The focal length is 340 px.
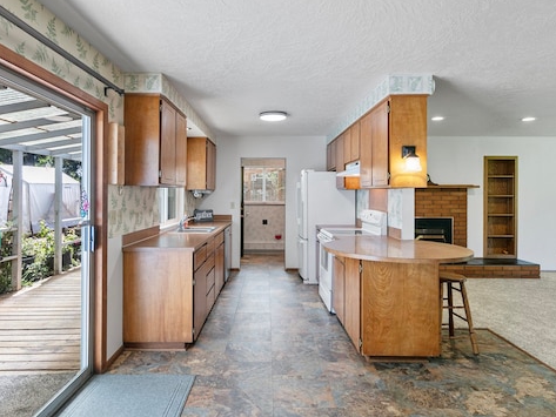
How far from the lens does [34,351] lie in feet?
7.83

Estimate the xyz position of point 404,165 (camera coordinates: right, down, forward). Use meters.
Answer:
(1.09, -0.38, 2.96)

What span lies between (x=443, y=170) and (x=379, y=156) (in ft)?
11.5

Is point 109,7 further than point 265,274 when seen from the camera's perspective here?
No

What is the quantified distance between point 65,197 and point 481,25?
9.59 ft

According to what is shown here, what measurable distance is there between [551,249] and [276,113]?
219 inches

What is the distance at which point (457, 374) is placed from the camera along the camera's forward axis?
260 centimetres

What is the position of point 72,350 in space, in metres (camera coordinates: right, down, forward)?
(-1.52, 1.04, 2.44)

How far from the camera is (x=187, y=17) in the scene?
6.29ft

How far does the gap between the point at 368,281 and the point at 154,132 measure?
216 centimetres

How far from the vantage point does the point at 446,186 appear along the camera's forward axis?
5803mm

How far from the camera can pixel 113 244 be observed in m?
2.63

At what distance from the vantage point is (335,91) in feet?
11.0

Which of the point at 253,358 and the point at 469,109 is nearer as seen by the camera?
the point at 253,358

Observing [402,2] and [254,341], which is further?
[254,341]

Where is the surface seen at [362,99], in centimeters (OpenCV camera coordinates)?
(91, -119, 364)

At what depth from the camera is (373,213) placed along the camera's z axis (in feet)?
12.8

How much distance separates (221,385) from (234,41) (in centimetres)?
236

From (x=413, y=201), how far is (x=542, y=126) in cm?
347

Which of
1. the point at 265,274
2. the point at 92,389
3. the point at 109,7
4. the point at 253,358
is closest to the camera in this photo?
the point at 109,7

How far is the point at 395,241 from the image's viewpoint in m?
3.29

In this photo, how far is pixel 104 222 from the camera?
8.06 feet

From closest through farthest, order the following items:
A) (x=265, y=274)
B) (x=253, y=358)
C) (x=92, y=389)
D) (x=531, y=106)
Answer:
(x=92, y=389), (x=253, y=358), (x=531, y=106), (x=265, y=274)
